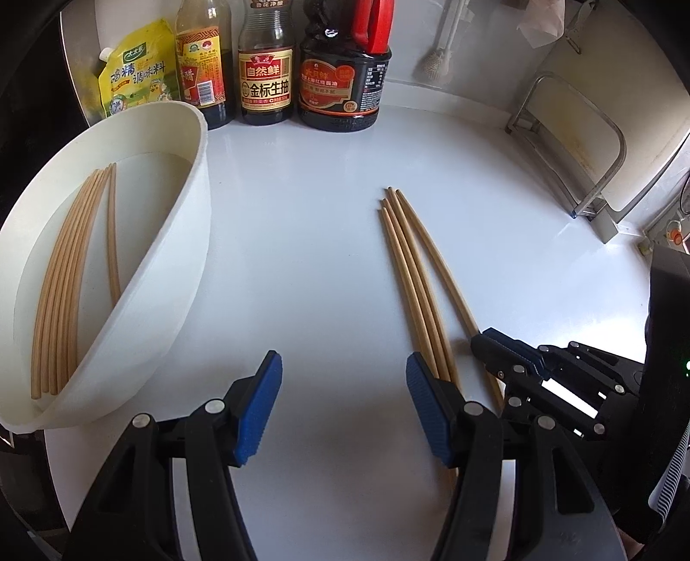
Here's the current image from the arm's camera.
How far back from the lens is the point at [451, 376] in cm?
15.7 centimetres
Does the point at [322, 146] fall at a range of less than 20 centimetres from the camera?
No
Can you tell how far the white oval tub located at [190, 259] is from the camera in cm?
12.4 centimetres
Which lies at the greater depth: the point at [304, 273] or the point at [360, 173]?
The point at [360, 173]
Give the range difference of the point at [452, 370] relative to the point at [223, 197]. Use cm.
-4.7 centimetres
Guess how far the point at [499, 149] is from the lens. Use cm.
32.3 centimetres
